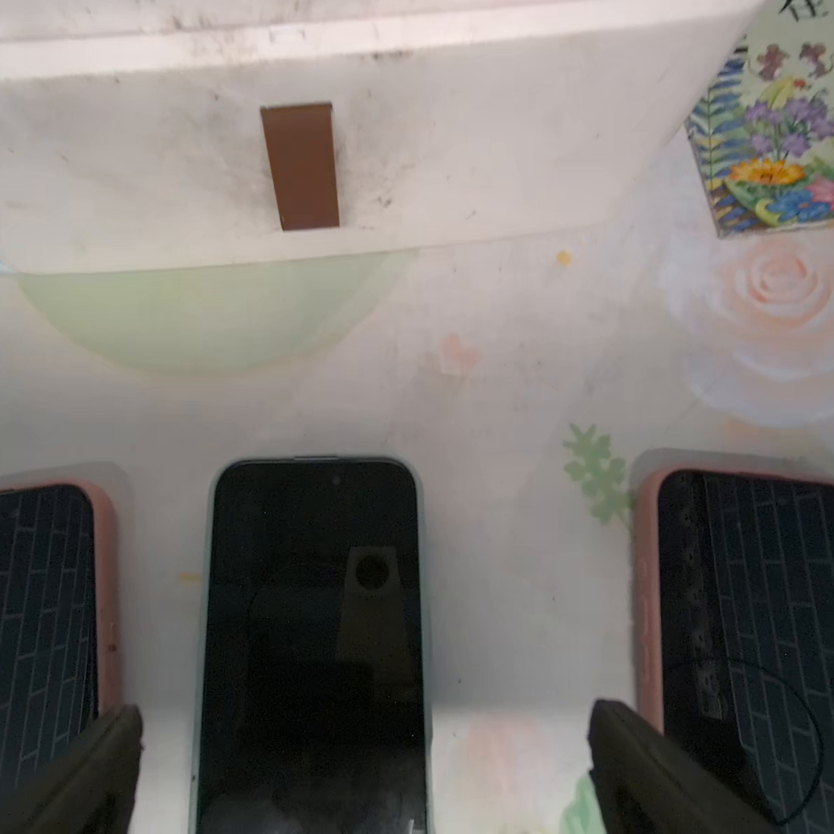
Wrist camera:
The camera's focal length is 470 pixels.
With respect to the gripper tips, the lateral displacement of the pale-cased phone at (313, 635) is 0.7 in to the left.
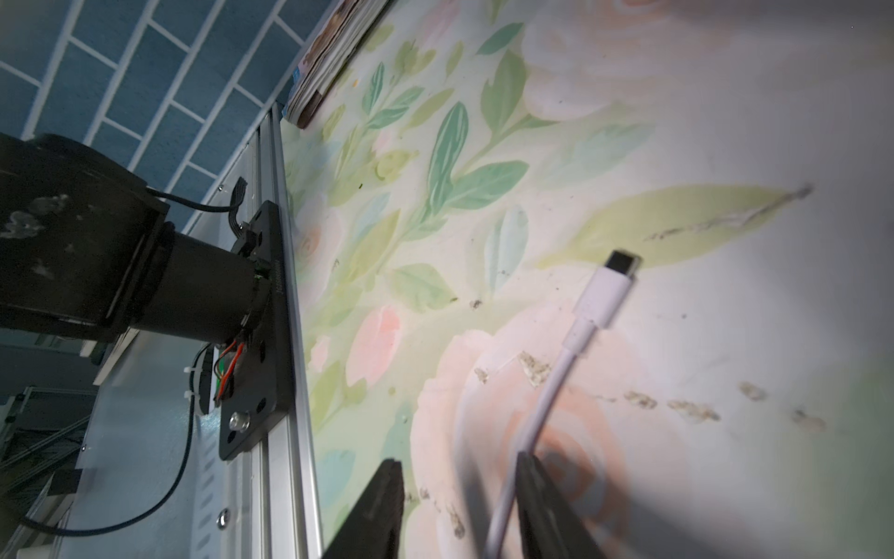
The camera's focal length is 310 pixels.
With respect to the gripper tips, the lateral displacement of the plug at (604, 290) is 1.9 in to the right.
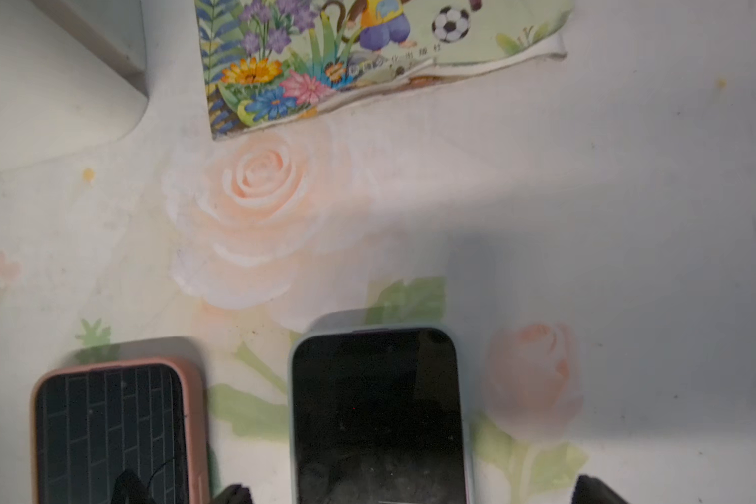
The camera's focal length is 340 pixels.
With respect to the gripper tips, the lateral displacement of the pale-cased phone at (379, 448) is 0.4 in to the left.
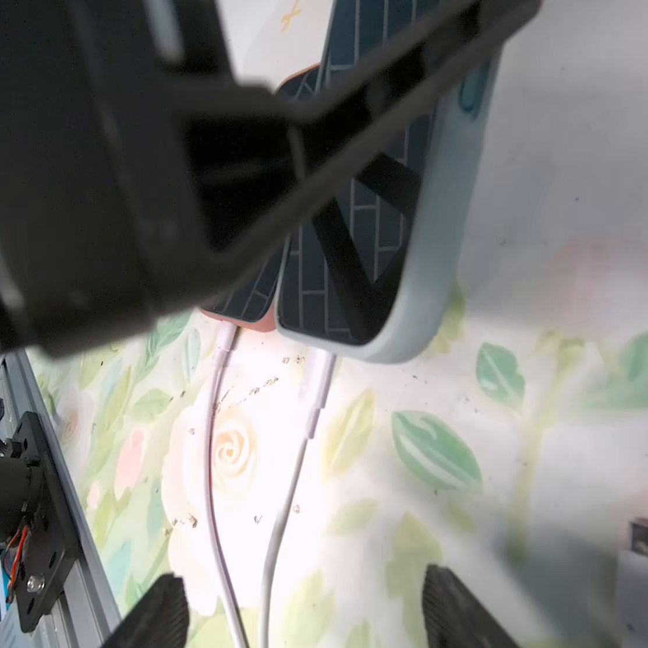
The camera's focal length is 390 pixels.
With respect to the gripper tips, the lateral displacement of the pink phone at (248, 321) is 1.0 in to the left.
